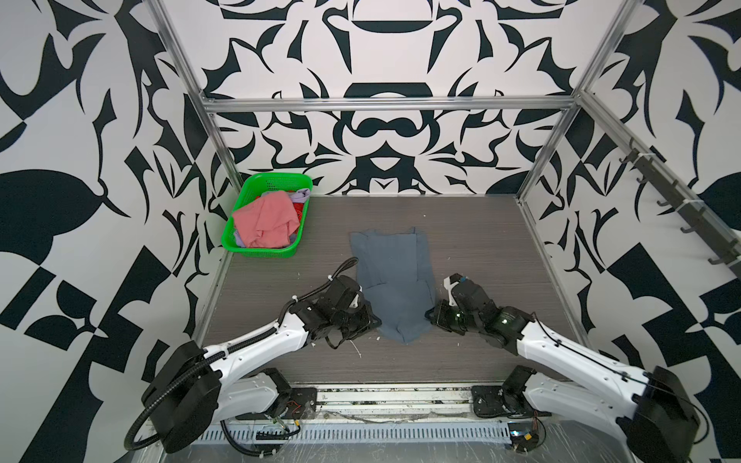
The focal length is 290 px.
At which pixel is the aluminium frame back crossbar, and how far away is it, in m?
(489, 100), 0.979 m
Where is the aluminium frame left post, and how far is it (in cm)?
(163, 21), 76.5 cm
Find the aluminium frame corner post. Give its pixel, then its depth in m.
(631, 8), 0.743 m
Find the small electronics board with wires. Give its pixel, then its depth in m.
(522, 436), 0.719 m
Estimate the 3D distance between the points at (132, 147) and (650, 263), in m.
1.269
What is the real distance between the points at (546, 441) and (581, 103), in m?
0.939
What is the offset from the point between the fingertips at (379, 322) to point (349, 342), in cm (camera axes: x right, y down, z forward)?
-8.5, 7.5, 4.8
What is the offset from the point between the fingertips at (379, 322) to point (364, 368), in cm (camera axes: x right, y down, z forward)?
-3.9, 12.8, 0.4
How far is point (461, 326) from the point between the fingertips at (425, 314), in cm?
14.4
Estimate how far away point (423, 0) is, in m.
0.754
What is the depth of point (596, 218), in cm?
87.1
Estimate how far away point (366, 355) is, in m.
0.836
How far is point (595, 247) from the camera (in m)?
0.875
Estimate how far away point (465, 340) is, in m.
0.857
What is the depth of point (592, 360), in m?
0.480
